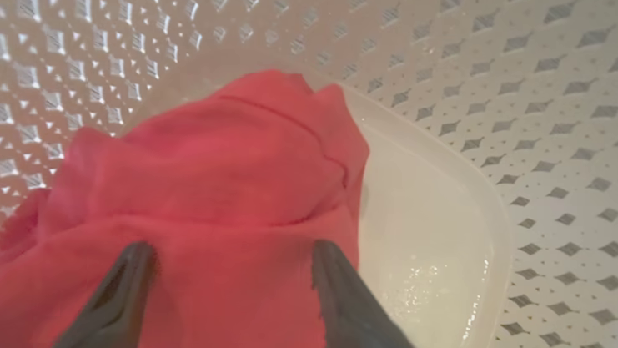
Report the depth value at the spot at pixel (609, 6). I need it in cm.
It's 9.8 centimeters away.
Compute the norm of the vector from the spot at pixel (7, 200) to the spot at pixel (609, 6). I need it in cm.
Roughly 15.8 centimeters in a straight line.
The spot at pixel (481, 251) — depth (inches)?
Roughly 7.5 inches.
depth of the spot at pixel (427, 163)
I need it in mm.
About 176 millimeters.
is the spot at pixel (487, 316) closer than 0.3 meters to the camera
yes
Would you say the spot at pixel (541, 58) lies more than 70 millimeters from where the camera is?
yes
